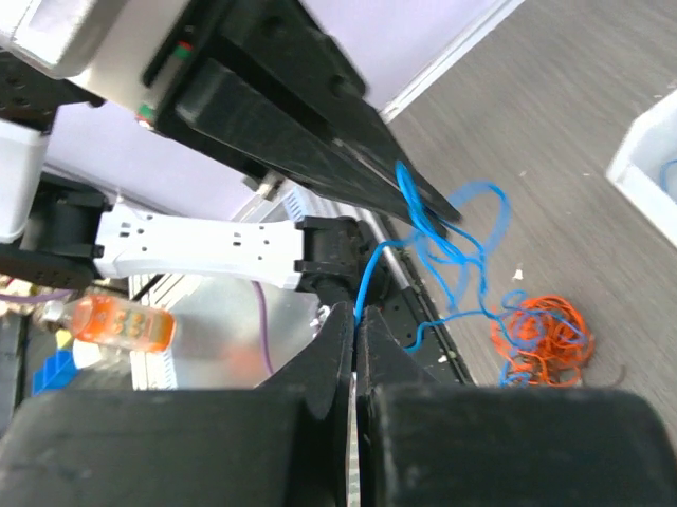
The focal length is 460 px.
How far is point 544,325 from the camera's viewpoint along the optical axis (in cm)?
44.4

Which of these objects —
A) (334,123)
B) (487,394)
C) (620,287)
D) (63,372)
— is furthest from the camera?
(63,372)

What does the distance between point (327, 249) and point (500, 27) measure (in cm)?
39.7

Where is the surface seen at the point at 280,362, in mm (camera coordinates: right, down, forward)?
(-82, 158, 665)

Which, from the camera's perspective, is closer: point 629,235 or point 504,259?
point 629,235

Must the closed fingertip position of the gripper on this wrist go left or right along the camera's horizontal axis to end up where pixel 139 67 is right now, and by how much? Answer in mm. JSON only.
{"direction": "left", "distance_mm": 66}

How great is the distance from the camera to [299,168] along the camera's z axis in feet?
0.590

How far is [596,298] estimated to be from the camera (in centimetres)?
42.5

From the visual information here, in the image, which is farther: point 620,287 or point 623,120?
point 623,120

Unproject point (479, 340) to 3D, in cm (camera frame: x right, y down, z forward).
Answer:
(15.4, 9.5, 48.8)

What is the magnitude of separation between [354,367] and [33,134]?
11.49 inches

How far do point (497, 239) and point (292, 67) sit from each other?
1.332 ft

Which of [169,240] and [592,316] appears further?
[169,240]

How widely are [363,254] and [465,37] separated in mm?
343

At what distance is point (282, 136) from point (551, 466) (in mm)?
157

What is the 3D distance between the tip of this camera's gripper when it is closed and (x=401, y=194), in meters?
0.065

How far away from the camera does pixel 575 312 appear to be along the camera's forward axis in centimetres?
42.6

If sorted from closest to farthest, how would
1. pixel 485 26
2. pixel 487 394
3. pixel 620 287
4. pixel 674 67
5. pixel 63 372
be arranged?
pixel 487 394 → pixel 620 287 → pixel 674 67 → pixel 485 26 → pixel 63 372

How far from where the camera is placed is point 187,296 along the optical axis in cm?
87.8

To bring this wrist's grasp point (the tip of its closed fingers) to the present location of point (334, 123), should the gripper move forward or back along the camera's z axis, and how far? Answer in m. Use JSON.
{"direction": "forward", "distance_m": 0.027}

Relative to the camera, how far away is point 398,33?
0.679 meters

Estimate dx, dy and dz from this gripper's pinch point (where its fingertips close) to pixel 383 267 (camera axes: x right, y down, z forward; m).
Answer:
(0.054, -0.001, 0.443)

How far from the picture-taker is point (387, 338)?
0.109 meters

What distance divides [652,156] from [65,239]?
0.549 metres

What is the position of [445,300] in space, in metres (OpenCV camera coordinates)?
(0.126, 0.055, 0.529)

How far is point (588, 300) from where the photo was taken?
429 mm

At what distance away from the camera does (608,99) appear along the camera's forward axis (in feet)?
1.570
